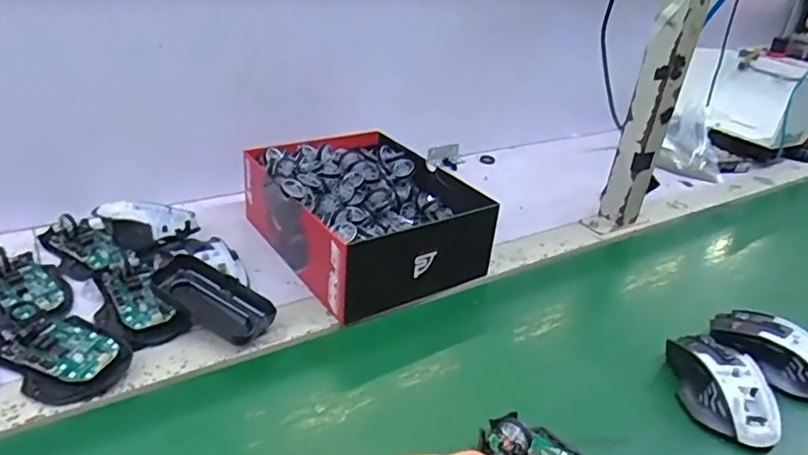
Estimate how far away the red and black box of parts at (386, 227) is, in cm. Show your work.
Opposite edges: (245, 210), (499, 210)
Physical size ~ 28.6 cm
Size in the image = 499 - 245 = 254 px
Focal length ~ 580 px
Distance = focal length * physical size / size in the image = 580 * 28.6 / 254 = 65.3 cm
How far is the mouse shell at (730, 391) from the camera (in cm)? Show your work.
Opposite edges: (666, 360), (781, 418)
Physical size ~ 11.0 cm
Size in the image = sqrt((781 - 666)**2 + (418 - 360)**2) = 129 px
Distance = focal length * physical size / size in the image = 580 * 11.0 / 129 = 49.5 cm
